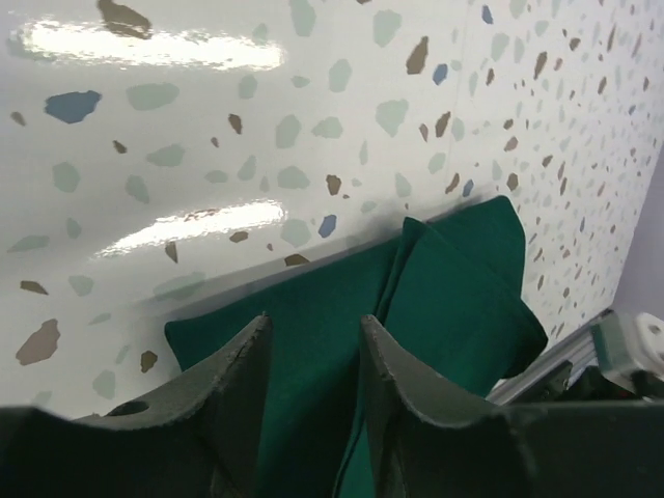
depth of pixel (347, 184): 254mm
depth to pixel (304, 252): 251mm
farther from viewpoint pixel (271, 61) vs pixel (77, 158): pixel (271, 61)
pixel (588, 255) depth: 572mm
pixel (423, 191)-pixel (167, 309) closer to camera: pixel (167, 309)
